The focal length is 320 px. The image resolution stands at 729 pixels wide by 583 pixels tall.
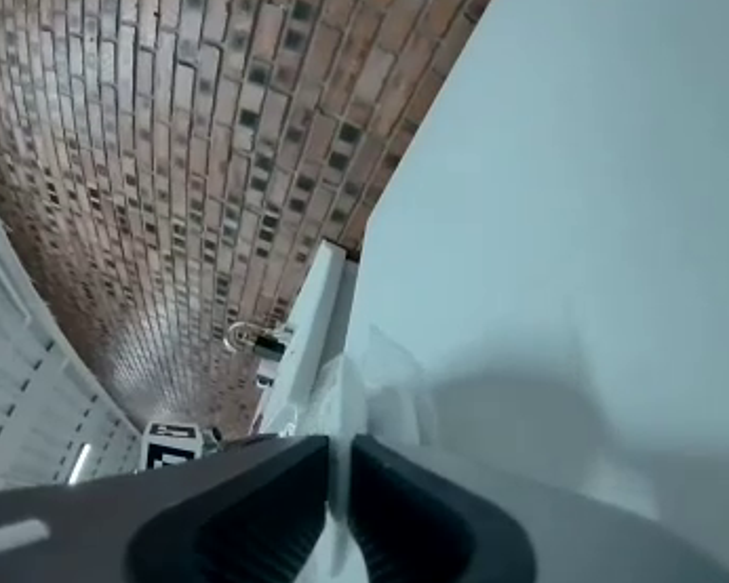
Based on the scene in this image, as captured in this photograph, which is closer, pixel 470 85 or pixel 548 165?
pixel 548 165

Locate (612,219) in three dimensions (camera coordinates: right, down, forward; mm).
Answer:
(125, -35, 135)

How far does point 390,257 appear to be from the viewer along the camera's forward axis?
1.604ft

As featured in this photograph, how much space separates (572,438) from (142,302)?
1.700 m

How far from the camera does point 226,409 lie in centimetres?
240.4

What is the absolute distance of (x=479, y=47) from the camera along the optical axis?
40.8 cm

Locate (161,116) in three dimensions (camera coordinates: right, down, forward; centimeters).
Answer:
(-52.7, -45.6, 66.6)

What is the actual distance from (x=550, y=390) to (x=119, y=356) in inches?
107.21

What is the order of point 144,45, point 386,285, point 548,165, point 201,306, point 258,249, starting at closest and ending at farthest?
point 548,165, point 386,285, point 144,45, point 258,249, point 201,306

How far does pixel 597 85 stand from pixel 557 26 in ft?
0.413

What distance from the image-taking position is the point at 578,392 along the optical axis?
0.125m

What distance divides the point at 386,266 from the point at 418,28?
1.538 feet

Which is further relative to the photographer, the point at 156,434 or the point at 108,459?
the point at 108,459

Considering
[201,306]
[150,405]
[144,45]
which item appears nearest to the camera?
[144,45]

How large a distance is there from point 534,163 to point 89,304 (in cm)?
212.4

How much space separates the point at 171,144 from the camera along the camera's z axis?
72.4 cm

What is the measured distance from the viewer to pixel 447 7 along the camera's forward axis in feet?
1.505

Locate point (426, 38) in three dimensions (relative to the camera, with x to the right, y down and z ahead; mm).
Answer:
(127, -488, 509)

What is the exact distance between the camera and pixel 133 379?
7.685 feet

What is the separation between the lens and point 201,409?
258.2 cm

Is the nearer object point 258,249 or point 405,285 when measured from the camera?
point 405,285

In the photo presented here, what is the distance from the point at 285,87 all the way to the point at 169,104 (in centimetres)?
31.9

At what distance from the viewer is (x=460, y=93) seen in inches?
16.89
